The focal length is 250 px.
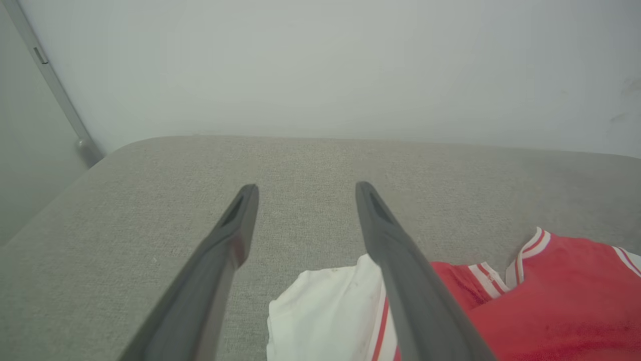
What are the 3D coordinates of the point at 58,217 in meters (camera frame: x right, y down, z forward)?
(-0.312, 0.054, 0.278)

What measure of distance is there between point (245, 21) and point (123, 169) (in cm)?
34.6

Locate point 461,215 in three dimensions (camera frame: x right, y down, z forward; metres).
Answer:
(0.169, 0.050, 0.284)

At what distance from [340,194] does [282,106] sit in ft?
1.12

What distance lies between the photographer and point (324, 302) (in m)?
0.20

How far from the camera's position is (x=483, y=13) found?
17.90 inches

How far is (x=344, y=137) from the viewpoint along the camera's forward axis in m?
0.61

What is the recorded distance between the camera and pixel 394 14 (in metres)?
0.46

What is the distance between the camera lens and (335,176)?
33.5cm

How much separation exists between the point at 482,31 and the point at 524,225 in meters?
0.41

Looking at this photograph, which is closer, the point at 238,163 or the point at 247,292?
the point at 247,292

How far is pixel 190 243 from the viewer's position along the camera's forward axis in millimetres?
244

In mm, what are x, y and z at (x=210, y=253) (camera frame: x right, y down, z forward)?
(-31, 23, 70)

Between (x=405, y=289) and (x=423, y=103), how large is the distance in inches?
22.94

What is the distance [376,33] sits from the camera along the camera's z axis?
0.48 m

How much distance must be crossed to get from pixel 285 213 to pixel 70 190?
0.998ft

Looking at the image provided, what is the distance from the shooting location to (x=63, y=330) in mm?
180

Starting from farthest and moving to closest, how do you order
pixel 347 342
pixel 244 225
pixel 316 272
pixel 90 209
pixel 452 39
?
pixel 452 39 > pixel 90 209 > pixel 316 272 > pixel 347 342 > pixel 244 225

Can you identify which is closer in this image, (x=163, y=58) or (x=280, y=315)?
(x=280, y=315)

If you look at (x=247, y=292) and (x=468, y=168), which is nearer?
(x=247, y=292)

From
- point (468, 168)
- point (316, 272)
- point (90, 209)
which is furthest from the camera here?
point (468, 168)

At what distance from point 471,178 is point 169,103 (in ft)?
2.11

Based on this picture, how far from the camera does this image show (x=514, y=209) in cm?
29.5
